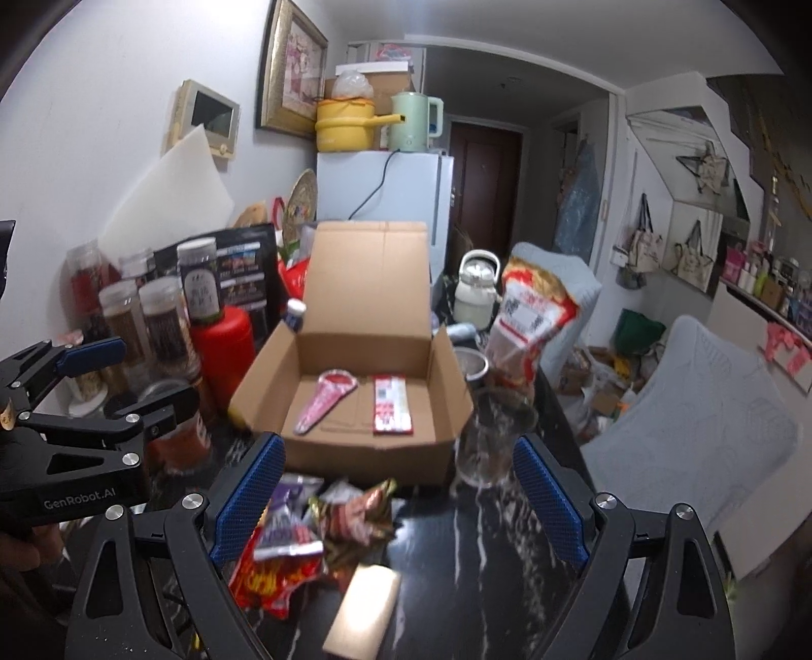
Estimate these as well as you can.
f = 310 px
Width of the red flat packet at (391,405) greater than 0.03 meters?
yes
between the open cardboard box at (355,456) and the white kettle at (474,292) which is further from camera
the white kettle
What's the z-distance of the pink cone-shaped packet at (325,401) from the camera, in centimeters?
48.8 centimeters
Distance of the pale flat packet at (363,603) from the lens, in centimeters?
20.5 centimeters
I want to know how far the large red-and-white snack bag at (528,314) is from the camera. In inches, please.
18.5 inches
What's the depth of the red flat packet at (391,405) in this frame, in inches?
19.2 inches
